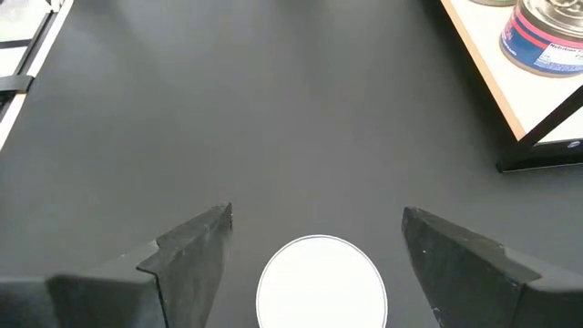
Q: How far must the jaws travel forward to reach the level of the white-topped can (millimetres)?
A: Roughly 61 mm.
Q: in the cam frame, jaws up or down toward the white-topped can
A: Down.
